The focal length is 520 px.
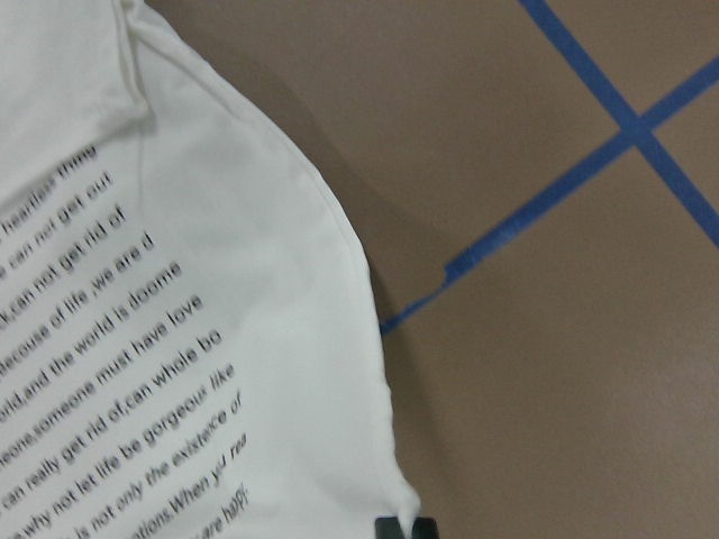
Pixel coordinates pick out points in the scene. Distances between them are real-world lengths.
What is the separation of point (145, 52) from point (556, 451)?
1.028 feet

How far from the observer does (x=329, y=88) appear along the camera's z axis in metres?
0.290

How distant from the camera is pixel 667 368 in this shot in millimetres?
260

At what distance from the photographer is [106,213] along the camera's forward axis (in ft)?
0.933

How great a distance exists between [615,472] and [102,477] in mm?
269

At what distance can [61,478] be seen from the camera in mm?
283

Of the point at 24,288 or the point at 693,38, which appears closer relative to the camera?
the point at 693,38

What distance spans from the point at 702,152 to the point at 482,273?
0.401 feet

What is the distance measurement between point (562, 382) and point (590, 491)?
5.8cm

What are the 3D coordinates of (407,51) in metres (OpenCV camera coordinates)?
(0.025, -0.118, 0.283)

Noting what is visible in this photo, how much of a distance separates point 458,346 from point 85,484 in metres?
0.215

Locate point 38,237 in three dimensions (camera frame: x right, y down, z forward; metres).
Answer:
(-0.179, -0.017, 0.289)

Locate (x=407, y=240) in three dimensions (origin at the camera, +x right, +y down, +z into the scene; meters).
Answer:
(0.025, -0.015, 0.282)

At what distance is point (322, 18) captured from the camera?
292 mm

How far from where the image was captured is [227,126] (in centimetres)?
28.9

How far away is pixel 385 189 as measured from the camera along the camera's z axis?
0.933 feet

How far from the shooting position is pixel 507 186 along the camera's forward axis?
10.75 inches

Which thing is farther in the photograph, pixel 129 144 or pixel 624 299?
pixel 129 144

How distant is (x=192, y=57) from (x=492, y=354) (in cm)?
23.4

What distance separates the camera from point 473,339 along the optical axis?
277mm

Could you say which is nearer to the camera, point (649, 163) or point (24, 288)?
point (649, 163)
